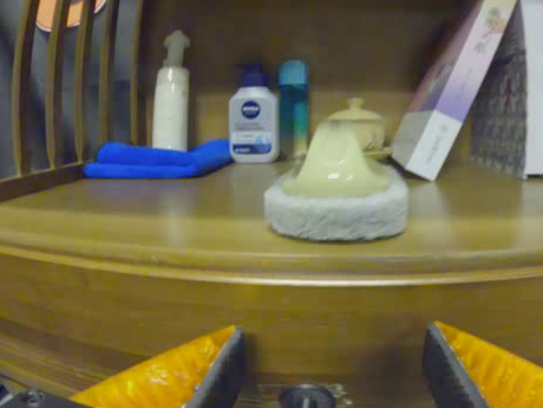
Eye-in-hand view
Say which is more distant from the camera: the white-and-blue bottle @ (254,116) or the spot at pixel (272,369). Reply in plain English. Given the white-and-blue bottle @ (254,116) and the spot at pixel (272,369), the farther one from the lens is the white-and-blue bottle @ (254,116).
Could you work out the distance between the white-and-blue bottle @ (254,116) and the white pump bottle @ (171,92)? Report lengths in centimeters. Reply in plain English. A straight line from the white-and-blue bottle @ (254,116) to the white pump bottle @ (171,92) would be 11.6 cm long.
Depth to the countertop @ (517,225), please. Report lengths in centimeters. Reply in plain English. Relative to the camera, the countertop @ (517,225) sits at a depth of 17.0 cm.
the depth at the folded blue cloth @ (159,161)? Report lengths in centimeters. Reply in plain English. From the viewpoint of this photo, the folded blue cloth @ (159,161) is 37.9 cm away.
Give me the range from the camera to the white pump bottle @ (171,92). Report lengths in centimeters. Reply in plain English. From the lens, the white pump bottle @ (171,92) is about 45.6 cm away.
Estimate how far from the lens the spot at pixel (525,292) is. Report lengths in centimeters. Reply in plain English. The distance from the camera to the spot at pixel (525,292) is 13.0 cm.
